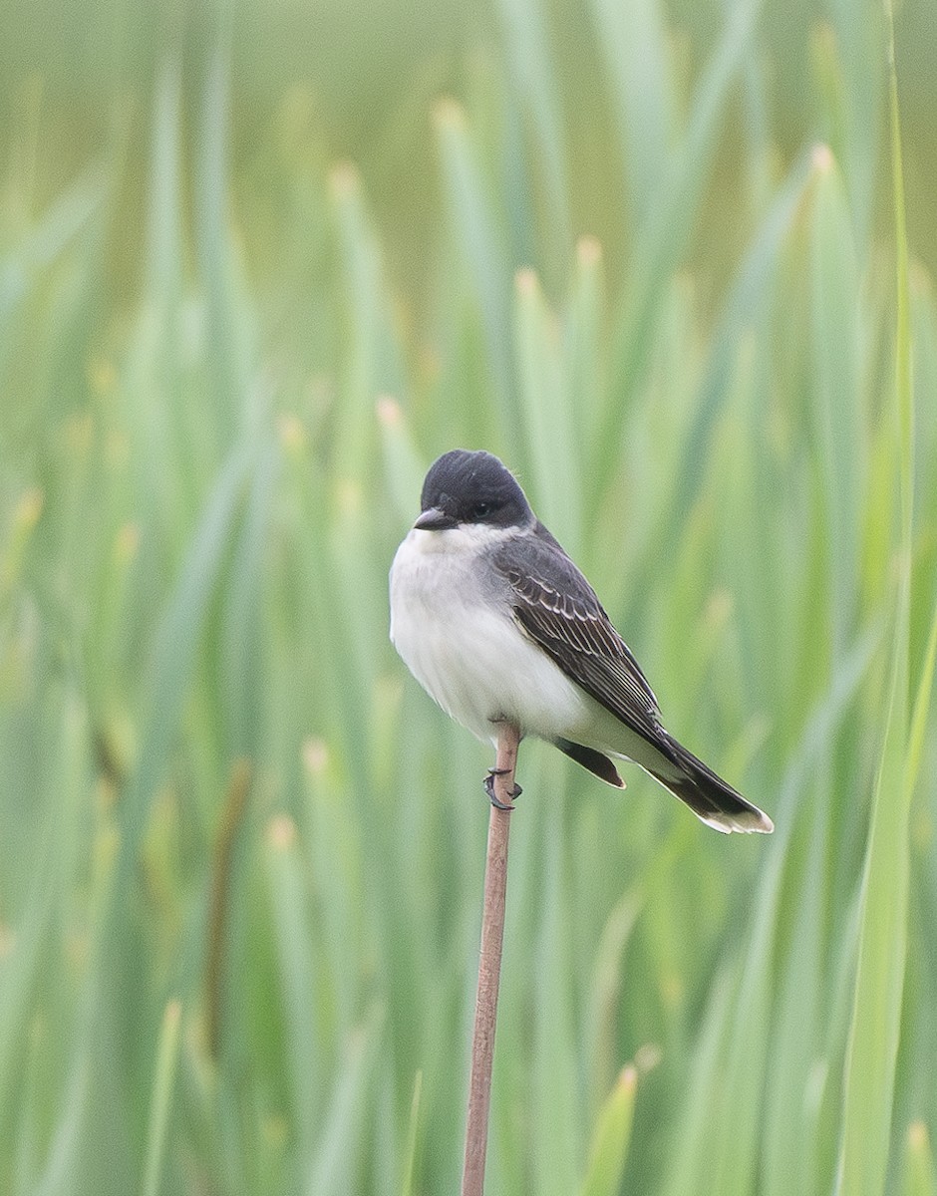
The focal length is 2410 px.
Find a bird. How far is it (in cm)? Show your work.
Position in the image: (532, 639)
Edges: (418, 516), (727, 832)
Apparent size = √((727 − 418)² + (832 − 516)²) = 442 px
Actual size ≈ 17.5 cm
Distance from the camera = focal length × actual size / apparent size = 2410 × 17.5 / 442 = 95.4 cm
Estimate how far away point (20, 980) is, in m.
1.044
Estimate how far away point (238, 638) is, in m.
1.178
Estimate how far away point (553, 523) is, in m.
1.005
